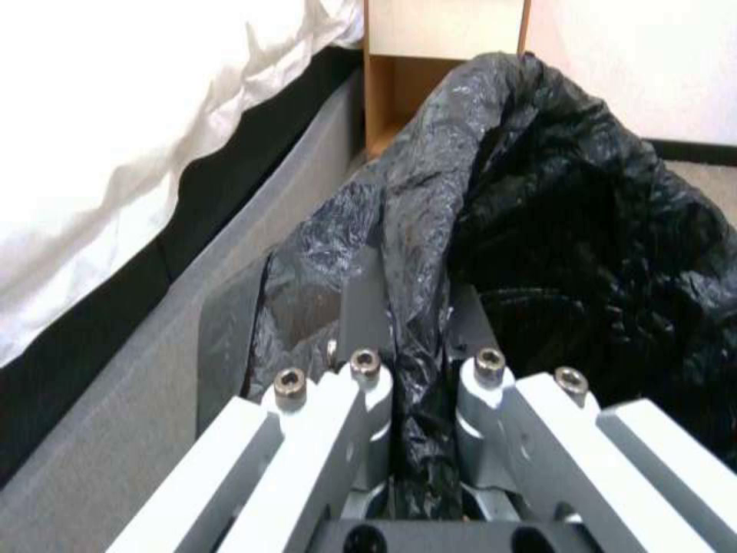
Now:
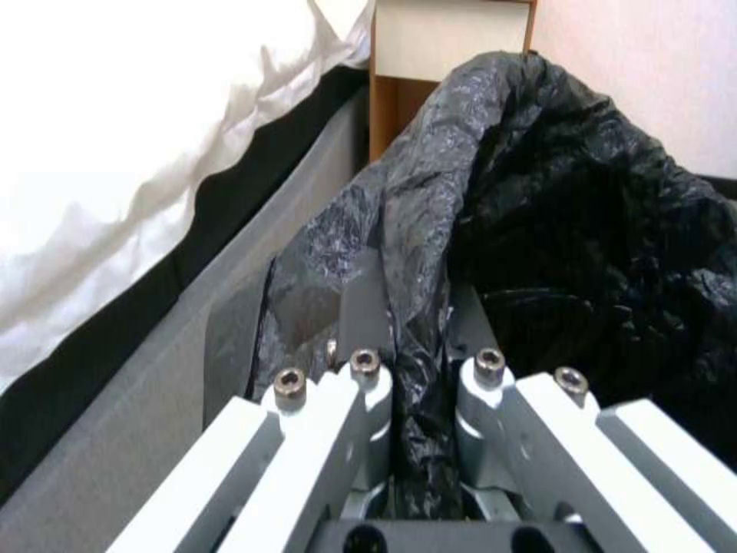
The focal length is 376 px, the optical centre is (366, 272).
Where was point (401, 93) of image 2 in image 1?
[397, 72]
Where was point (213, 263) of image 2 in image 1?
[203, 252]
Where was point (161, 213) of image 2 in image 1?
[141, 199]
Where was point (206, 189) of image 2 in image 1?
[190, 173]
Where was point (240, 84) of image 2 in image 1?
[225, 63]
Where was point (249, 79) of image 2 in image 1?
[234, 58]
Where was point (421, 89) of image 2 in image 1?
[419, 69]
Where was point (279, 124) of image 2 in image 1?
[268, 105]
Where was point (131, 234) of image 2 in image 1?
[108, 222]
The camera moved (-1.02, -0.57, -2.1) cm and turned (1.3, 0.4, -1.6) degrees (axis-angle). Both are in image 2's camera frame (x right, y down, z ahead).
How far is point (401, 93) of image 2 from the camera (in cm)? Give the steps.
Match in image 1: (397, 72)
Lens distortion: small, but non-square pixels can throw off triangulation
Estimated depth ≈ 125.4 cm
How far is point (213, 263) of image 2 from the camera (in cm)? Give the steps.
Match in image 1: (203, 252)
Lens distortion: small
Without the rotation = (203, 252) rotated by (-1.3, -0.4, 1.6) degrees = (201, 256)
Parallax in x = 201 − 213 = -12 px
Pixels from centre = 201 − 366 = -165 px
Depth = (focal length × move right − pixels from centre × move ahead) / parallax = (376 × (-1.02) − (-165) × (-2.1)) / (-12) = (-383.52 − 346.5) / (-12) = -730.02 / (-12) = 60.8 cm
